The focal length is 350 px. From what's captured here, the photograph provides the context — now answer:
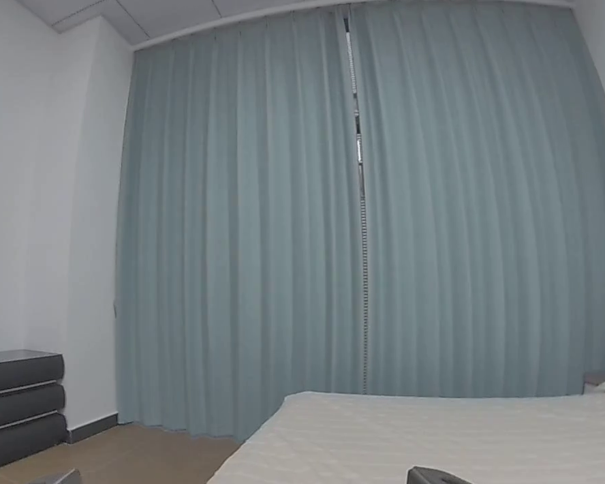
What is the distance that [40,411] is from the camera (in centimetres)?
143.2

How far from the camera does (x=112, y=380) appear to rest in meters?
2.019

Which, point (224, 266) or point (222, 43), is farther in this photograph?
point (222, 43)

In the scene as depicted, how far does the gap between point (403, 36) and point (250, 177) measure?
1.387 meters

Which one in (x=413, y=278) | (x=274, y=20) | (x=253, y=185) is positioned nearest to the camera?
(x=413, y=278)

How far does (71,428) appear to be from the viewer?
159.7 cm

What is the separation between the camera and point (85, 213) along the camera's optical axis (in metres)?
1.966

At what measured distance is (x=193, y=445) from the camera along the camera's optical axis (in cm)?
178.3

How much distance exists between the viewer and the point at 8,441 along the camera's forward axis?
45.91 inches

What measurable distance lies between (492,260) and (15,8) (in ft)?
11.083

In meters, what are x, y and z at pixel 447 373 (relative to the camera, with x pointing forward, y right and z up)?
(1.789, 0.802, -0.681)

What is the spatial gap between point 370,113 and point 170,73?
1.484 meters

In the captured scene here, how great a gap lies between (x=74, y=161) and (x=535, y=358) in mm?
2917

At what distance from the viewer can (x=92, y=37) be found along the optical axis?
2111 mm

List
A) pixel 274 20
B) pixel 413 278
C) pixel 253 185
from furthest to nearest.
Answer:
pixel 274 20
pixel 253 185
pixel 413 278

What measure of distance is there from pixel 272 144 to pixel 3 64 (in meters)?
1.824

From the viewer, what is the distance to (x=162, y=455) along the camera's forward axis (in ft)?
5.227

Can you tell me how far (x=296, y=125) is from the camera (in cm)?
219.3

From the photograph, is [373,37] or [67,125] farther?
[373,37]

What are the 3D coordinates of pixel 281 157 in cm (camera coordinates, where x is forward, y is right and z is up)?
(216.7, -12.2, 51.8)

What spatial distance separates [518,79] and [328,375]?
7.094ft

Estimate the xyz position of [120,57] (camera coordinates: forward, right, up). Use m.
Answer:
(2.383, -1.325, 1.472)
